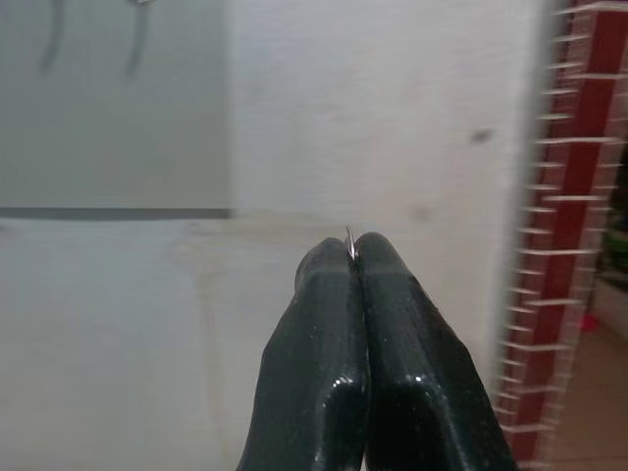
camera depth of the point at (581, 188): 36 cm
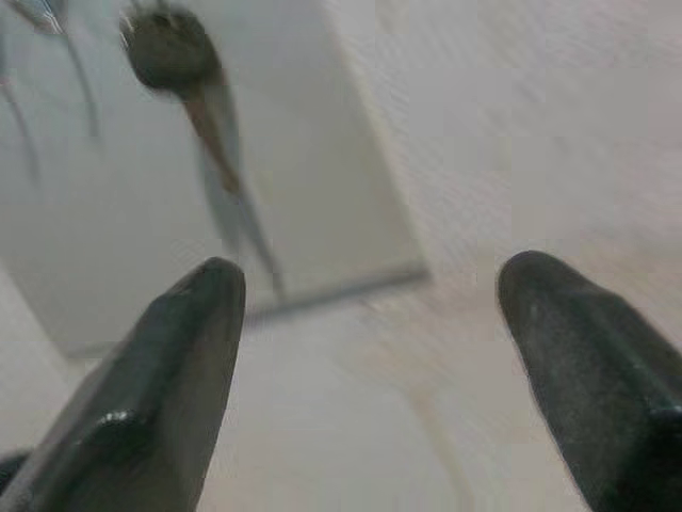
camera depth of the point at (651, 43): 14 cm
